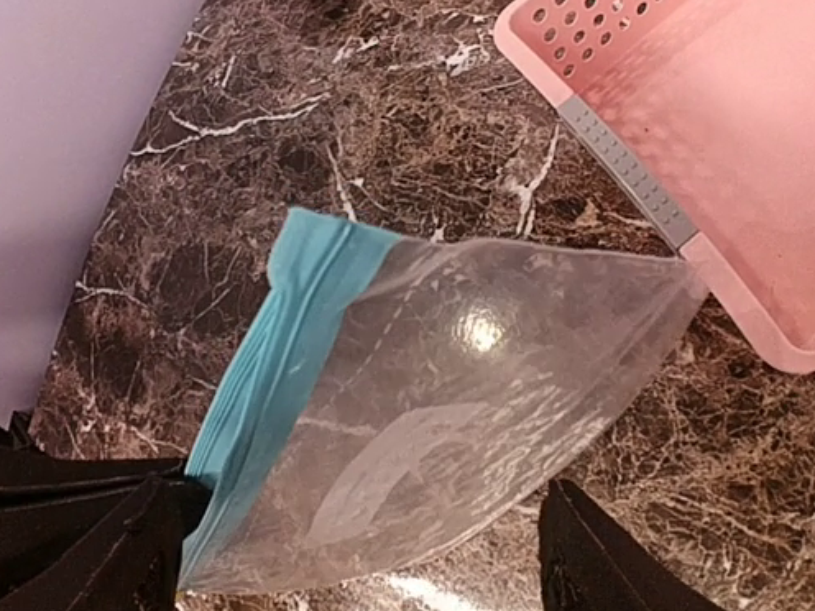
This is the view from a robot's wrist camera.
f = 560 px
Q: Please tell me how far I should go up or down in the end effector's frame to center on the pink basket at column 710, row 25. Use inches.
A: Up by 3.1 inches.
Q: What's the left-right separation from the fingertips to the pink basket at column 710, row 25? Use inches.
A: Right by 8.0 inches.
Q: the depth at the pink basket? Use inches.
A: 10.5 inches.
